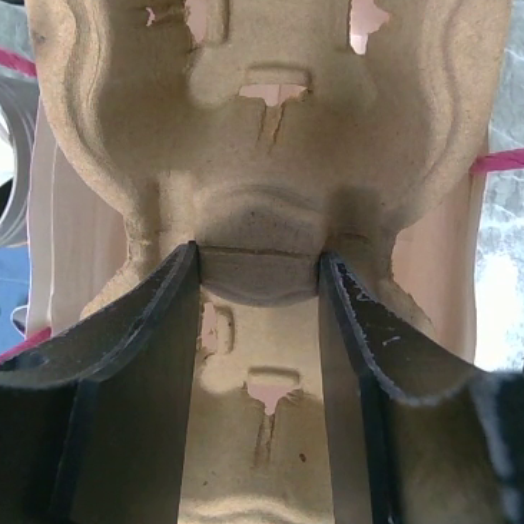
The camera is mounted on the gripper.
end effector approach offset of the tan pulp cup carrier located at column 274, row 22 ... 2.2 in.
